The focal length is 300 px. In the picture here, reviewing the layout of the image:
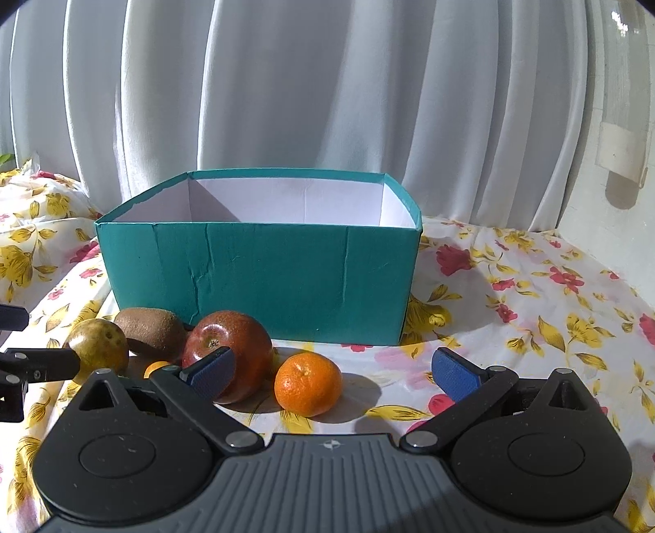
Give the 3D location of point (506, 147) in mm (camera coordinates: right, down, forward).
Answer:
(317, -233, 452)

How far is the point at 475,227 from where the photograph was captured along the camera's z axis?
0.534m

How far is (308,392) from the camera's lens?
0.601 feet

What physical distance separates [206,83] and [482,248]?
50.2 cm

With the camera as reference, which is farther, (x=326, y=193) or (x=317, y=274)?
(x=326, y=193)

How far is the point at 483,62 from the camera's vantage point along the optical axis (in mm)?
363

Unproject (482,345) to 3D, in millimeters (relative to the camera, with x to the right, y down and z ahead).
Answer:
(145, 66, 263)

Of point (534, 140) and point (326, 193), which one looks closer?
point (326, 193)

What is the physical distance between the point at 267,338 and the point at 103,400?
0.481ft

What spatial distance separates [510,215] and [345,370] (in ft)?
1.676

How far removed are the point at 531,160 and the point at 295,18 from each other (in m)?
0.495

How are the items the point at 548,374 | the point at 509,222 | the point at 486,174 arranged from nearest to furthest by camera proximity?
the point at 548,374
the point at 486,174
the point at 509,222

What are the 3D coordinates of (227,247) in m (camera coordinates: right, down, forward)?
(-0.077, -0.022, 0.217)

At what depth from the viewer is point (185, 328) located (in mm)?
263

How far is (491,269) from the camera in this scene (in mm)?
390

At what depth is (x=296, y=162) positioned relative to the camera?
48.0 cm

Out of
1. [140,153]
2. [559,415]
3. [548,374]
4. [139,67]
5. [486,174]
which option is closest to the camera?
[559,415]

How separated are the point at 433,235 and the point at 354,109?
24.0 centimetres

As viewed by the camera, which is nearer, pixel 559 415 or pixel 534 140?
pixel 559 415

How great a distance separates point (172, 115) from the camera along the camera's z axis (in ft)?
1.309

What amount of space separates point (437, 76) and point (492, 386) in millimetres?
490

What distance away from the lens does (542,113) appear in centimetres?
41.5

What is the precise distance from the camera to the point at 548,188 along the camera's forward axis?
0.502 meters
